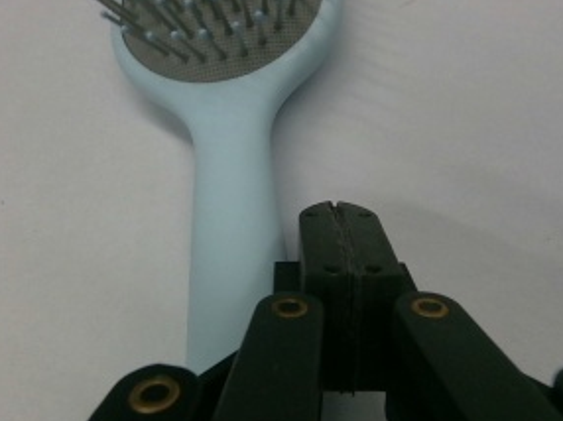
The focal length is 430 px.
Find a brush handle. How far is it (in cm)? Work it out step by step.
Position in the image: (237, 229)
Endpoints: (193, 240), (282, 240)
Span in the image = 282 - 193 = 89 px
Actual span ≈ 2.0 cm
Distance from the camera = focal length * actual span / span in the image = 430 * 2.0 / 89 = 9.7 cm
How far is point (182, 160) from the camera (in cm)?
13.2
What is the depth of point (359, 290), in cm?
7.4
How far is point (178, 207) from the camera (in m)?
0.127
